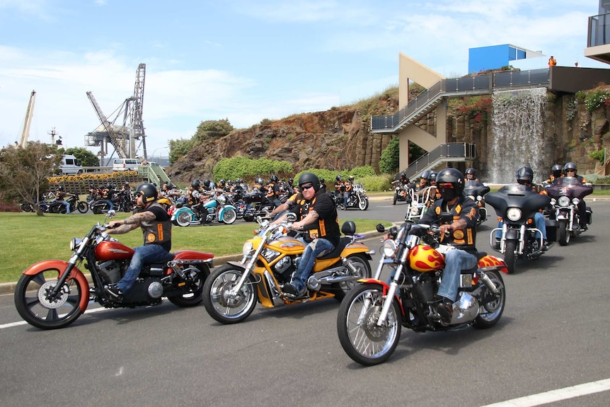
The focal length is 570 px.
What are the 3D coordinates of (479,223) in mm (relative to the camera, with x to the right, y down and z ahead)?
(4763, 541, 15555)

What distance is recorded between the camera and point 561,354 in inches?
209

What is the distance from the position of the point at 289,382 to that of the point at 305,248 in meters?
2.55

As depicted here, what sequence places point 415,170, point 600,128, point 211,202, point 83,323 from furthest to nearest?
point 415,170, point 600,128, point 211,202, point 83,323

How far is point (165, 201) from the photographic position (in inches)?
326

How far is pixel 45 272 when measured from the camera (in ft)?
22.0

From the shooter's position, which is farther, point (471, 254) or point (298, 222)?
point (298, 222)

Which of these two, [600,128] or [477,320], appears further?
[600,128]

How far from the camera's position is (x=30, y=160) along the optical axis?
2159 centimetres

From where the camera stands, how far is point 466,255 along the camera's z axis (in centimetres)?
566

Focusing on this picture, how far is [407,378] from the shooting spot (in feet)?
15.8

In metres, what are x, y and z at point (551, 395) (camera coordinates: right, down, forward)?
(1.88, 1.46, 4.35)

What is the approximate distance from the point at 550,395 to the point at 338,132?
1980 inches

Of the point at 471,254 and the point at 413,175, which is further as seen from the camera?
the point at 413,175

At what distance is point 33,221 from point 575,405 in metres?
18.0

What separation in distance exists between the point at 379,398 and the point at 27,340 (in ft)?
13.6

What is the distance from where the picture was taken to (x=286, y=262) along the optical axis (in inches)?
279

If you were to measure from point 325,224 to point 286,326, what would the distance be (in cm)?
155

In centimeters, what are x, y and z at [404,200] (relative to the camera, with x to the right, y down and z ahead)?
(509, -14, 2916)

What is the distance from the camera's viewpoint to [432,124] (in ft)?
139

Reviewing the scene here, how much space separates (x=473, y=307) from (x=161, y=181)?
157ft

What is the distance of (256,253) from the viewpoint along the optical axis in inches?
264

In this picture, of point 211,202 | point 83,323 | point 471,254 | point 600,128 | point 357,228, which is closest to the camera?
point 471,254
